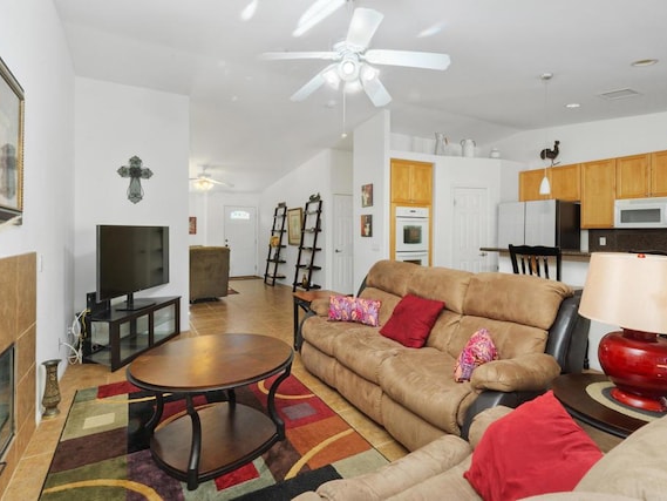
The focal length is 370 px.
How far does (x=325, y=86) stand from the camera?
4.30 m

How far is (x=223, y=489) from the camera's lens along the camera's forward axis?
1.77 metres

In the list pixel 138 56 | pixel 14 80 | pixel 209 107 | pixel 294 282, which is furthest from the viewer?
pixel 294 282

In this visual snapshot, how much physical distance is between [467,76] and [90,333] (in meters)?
4.68

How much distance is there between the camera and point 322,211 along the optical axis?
23.4 ft

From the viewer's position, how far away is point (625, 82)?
401cm

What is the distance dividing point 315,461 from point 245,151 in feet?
19.5

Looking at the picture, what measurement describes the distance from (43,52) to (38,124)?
553 millimetres

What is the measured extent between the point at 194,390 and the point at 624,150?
6.19 m

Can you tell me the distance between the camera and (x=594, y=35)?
3.10 metres

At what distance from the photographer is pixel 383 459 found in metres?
2.02

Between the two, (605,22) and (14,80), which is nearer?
(14,80)

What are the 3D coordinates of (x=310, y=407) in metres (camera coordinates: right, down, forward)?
(-0.17, 1.11, 2.59)

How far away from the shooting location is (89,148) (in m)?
3.97

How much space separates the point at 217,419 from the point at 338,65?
2501mm

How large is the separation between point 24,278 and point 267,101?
3525 mm

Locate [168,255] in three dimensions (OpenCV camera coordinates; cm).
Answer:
(-192, 5, 423)

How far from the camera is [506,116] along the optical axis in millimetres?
5382

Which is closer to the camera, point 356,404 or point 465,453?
point 465,453

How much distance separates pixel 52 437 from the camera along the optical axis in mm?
2207

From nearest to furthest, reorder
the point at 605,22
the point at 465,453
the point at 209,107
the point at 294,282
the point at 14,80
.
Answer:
the point at 465,453, the point at 14,80, the point at 605,22, the point at 209,107, the point at 294,282

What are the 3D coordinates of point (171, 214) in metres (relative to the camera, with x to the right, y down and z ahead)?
(-1.96, -0.44, 4.41)

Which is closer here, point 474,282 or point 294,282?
point 474,282
